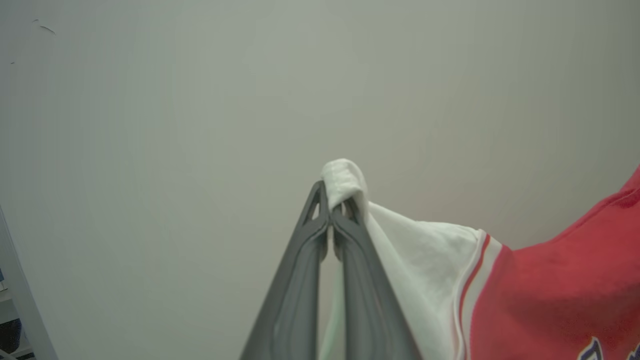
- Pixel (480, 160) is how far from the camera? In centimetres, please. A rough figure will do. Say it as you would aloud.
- Thirty-four centimetres.
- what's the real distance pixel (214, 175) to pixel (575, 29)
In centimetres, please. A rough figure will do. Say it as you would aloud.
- Sixty-five centimetres.
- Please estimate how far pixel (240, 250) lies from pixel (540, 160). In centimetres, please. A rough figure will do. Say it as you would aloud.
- Forty-six centimetres.
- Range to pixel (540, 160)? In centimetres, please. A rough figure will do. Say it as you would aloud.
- Thirty-four centimetres.
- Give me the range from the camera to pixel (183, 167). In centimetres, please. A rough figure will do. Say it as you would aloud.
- Thirty-seven centimetres.
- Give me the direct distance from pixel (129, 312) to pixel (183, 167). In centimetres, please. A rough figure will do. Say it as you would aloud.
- Twenty-three centimetres.
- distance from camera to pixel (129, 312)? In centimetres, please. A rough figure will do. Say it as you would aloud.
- Thirty-four centimetres.
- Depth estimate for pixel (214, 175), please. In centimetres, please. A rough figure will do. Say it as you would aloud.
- Thirty-seven centimetres.
